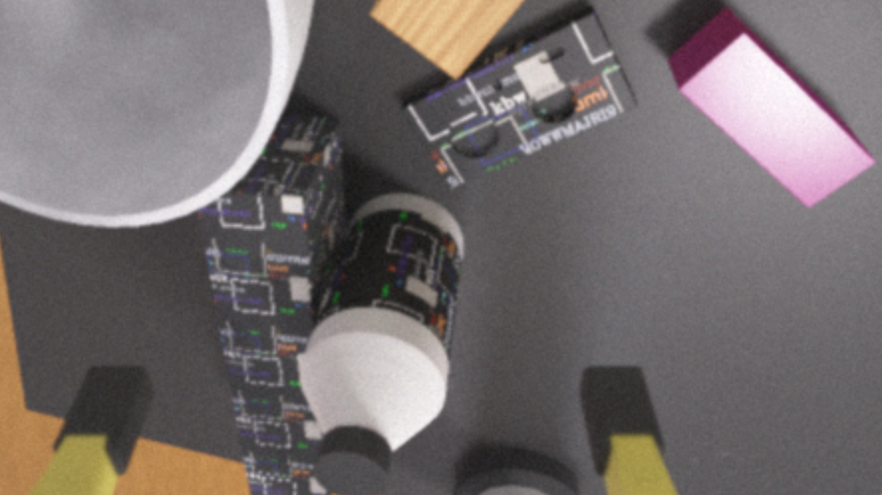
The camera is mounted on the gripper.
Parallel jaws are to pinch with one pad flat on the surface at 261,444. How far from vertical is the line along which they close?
0°.

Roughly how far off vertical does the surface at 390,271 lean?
0°.

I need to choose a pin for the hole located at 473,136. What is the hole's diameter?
2.5cm.

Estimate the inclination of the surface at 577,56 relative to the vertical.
90°.

